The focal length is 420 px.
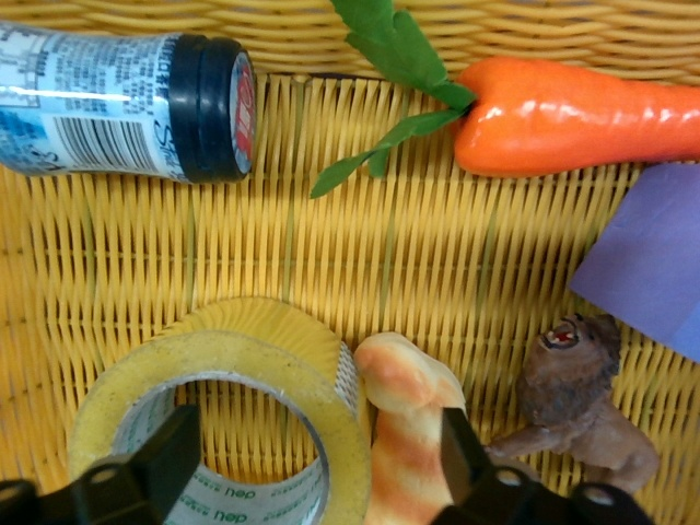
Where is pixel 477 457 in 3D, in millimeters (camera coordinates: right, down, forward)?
(34, 53, 116)

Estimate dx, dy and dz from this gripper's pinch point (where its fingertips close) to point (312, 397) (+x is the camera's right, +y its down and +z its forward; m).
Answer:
(-0.003, -0.013, -0.017)

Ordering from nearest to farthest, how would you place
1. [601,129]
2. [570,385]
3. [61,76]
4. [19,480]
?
[61,76]
[601,129]
[570,385]
[19,480]

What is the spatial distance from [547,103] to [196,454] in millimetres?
171

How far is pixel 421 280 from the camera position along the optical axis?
0.192 m

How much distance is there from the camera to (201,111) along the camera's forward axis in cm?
12.9

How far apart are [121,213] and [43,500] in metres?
0.117

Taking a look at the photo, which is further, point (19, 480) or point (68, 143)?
point (19, 480)

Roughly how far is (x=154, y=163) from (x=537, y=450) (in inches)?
7.35

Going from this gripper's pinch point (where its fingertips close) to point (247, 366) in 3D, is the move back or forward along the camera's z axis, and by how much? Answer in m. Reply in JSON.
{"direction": "back", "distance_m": 0.018}

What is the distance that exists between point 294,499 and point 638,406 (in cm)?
17.2

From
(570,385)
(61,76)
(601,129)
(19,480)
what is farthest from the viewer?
(19,480)

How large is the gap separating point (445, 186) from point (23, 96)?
15.1cm

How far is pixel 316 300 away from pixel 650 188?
147 mm

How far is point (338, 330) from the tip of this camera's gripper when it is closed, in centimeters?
4.4

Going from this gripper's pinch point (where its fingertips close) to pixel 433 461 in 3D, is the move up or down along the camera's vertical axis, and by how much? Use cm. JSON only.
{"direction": "down", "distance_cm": 2.2}

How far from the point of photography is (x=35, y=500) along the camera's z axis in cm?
10.2

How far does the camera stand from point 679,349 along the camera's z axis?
135mm

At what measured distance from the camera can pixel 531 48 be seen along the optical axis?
149mm

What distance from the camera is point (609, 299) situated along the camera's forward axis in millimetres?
163

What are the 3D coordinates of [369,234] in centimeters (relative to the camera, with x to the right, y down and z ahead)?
(0.7, -1.3, 18.9)

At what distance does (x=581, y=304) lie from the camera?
193 millimetres

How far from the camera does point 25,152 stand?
133mm

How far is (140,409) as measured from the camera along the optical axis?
0.161 m

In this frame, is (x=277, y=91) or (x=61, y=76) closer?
(x=61, y=76)

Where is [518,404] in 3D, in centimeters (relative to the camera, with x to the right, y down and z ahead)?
(7.4, 6.2, 18.7)

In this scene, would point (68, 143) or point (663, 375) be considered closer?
point (68, 143)
